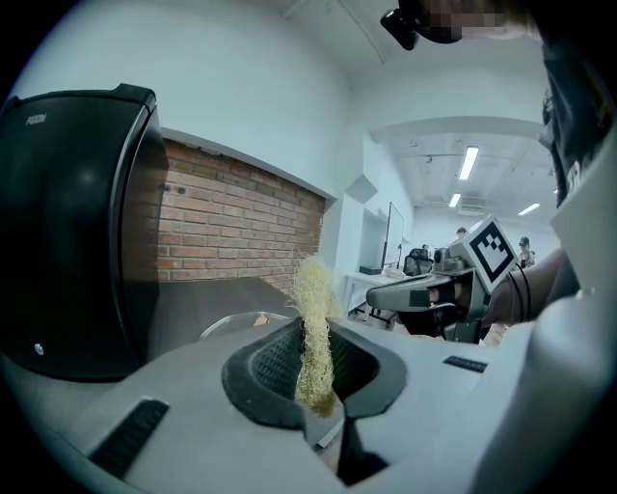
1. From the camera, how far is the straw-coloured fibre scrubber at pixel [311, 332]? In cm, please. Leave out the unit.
8.0
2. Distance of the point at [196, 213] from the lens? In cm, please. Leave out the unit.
61.3
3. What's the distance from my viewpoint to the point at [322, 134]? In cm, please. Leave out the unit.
100.4
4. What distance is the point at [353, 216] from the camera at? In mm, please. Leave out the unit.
1346
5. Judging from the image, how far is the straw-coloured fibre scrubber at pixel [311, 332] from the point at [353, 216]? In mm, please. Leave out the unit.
1372
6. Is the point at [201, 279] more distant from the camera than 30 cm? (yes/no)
Yes
